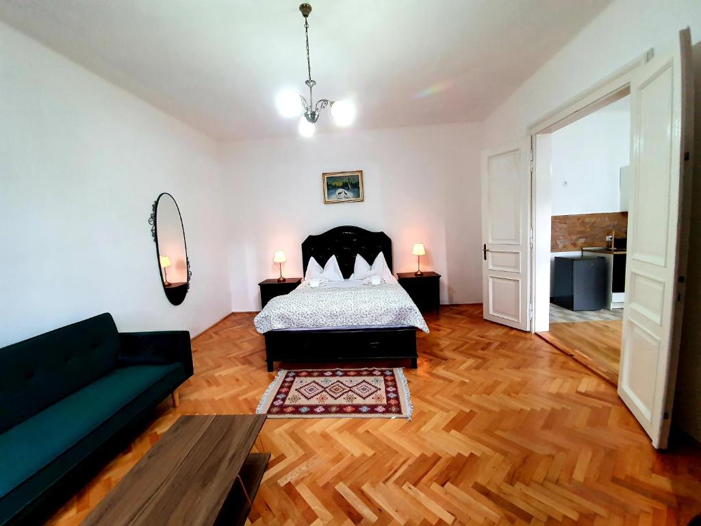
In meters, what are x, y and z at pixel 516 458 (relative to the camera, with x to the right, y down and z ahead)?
(1.01, 1.19, 1.80)

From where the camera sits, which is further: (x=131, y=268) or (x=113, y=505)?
(x=131, y=268)

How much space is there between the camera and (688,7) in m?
1.71

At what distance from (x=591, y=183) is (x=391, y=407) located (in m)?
5.18

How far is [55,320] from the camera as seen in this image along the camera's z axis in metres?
2.32

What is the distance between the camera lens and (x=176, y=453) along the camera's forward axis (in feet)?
4.95

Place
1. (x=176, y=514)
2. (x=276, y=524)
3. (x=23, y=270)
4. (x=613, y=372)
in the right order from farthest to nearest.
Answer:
(x=613, y=372) → (x=23, y=270) → (x=276, y=524) → (x=176, y=514)

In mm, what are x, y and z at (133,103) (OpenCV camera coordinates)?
(-2375, -1752, 3244)

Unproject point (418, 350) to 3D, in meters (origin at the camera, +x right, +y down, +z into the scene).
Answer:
(0.78, 1.00, 3.41)

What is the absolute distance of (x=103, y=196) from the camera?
280 centimetres

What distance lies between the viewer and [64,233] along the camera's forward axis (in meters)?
2.43

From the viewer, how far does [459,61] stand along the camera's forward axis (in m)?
2.87

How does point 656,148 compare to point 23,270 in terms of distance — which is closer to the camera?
point 656,148

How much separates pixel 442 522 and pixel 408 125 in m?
4.79

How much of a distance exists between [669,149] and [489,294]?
8.88 ft

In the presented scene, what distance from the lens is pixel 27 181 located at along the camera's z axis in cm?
218

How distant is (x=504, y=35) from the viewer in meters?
2.49

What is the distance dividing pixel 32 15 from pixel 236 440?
312 cm

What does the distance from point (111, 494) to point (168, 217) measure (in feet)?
10.1

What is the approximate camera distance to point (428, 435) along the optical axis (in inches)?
80.1

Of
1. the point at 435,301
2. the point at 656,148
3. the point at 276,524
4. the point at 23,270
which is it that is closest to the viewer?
the point at 276,524

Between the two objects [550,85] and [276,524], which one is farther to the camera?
[550,85]

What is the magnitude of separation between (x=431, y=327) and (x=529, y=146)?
2.52 meters
